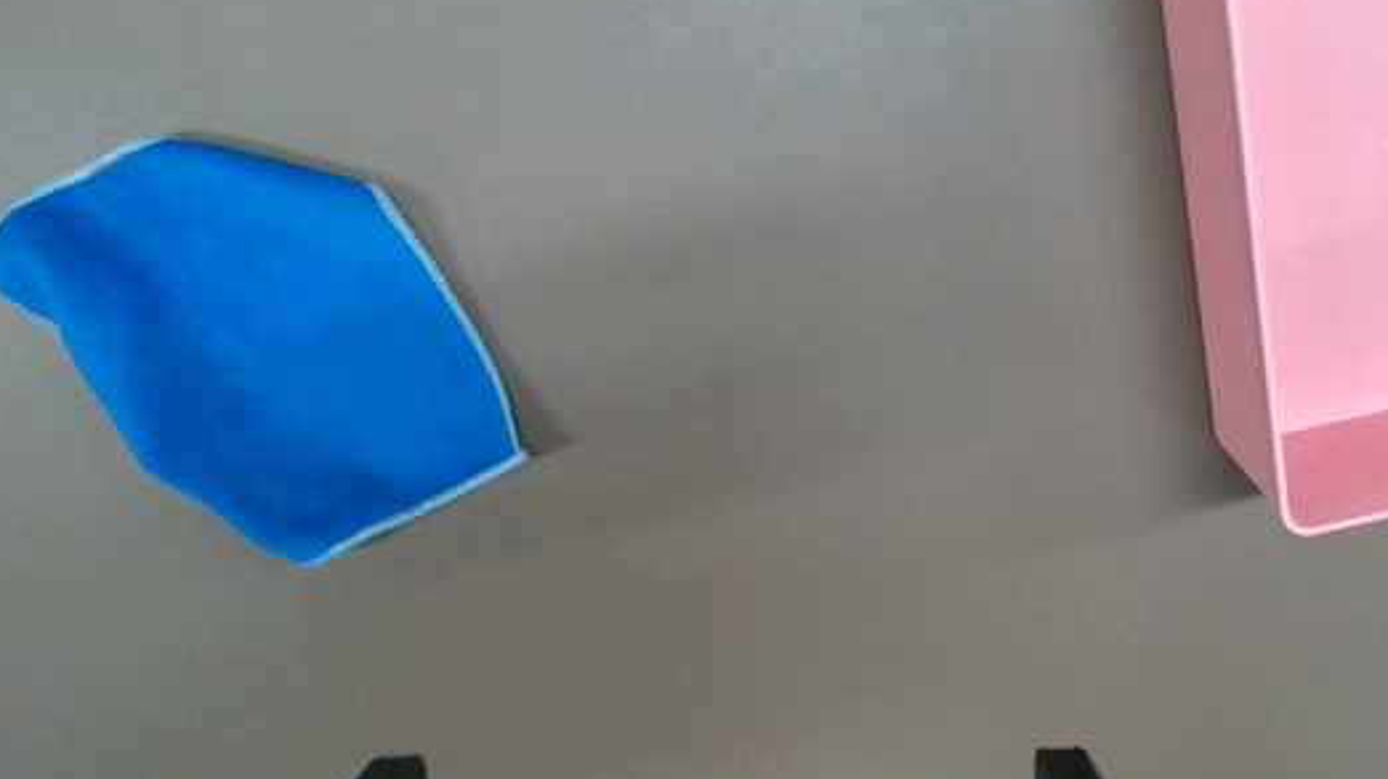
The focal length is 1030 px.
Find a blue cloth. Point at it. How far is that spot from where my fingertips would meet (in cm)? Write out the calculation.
Where the fingertips would meet: pixel (735, 767), depth ≈ 16.4 cm
Blue cloth: pixel (251, 307), depth ≈ 55.6 cm
Ahead = object depth - fingertip depth = 55.6 - 16.4 = 39.2 cm
Right of the fingertips ≈ -29.0 cm
Down from the fingertips ≈ -10.6 cm
Total distance = √(ahead² + right² + down²) = √(39.2² + (-29.0)² + (-10.6)²) = 49.9 cm
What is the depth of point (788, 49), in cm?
52.8
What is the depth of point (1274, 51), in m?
0.533
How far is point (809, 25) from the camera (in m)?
0.524
